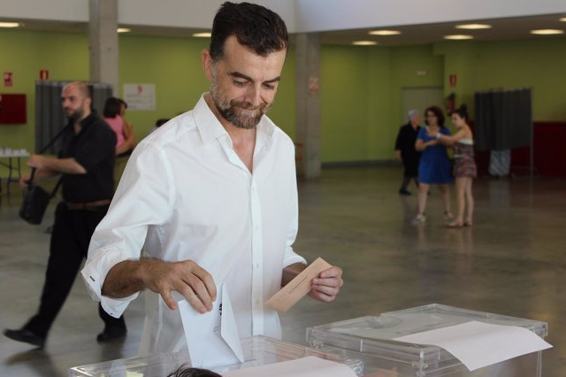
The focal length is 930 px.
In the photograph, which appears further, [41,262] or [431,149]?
[431,149]

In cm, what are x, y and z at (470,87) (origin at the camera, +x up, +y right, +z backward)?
(252, 466, -2314)

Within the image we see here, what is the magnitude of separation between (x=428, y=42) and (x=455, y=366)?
22.4m

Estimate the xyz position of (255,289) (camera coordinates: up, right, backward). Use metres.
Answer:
(-0.28, -0.08, -2.57)

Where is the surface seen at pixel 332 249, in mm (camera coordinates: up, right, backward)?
(-697, 575, -10672)

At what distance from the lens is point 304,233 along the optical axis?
39.1 feet

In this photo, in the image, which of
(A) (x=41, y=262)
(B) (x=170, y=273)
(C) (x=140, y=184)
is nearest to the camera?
(B) (x=170, y=273)

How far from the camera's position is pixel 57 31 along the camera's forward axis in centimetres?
1940

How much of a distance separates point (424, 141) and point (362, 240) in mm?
2253

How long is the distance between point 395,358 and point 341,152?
23.0 meters

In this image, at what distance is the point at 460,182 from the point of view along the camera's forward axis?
40.9 ft

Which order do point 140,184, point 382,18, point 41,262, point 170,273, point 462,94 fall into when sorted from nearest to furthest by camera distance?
1. point 170,273
2. point 140,184
3. point 41,262
4. point 382,18
5. point 462,94

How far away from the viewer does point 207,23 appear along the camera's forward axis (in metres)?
18.2

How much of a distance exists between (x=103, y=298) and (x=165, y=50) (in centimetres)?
1937

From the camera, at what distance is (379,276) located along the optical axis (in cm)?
906

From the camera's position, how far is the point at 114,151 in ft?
22.9

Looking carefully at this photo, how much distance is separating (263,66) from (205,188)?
0.36 metres

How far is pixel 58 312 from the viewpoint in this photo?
691 cm

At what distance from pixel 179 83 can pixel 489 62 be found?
7743 millimetres

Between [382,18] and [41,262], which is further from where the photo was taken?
[382,18]

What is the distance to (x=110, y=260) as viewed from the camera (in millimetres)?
2159

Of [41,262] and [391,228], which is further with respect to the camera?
[391,228]

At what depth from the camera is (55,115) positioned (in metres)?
16.2
